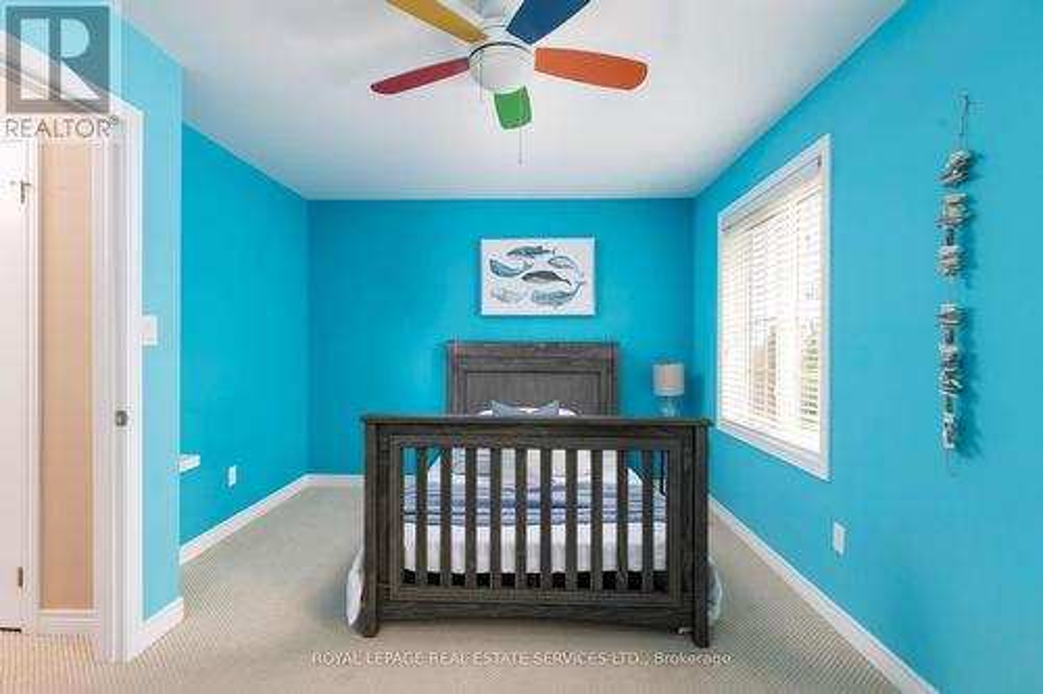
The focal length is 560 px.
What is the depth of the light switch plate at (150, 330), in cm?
222.5
